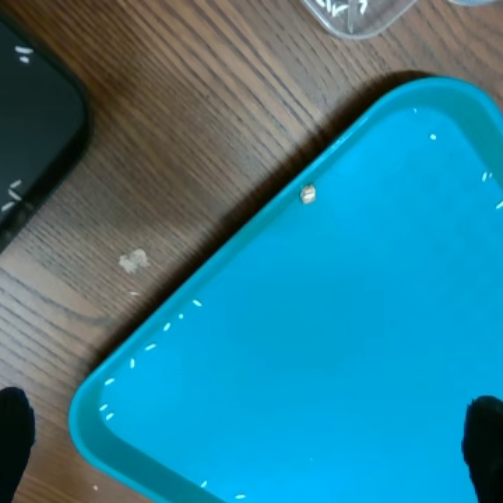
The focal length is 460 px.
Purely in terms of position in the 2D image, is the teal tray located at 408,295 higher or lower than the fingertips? higher
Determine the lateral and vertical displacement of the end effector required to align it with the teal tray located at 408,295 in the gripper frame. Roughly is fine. 0.10 metres to the right, 0.07 metres down
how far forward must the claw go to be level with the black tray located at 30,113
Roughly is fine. roughly 0.14 metres
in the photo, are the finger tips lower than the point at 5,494 no
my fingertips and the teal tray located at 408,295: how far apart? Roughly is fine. roughly 0.21 metres
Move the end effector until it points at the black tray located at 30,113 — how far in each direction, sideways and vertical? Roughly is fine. 0.10 metres to the left, 0.04 metres up
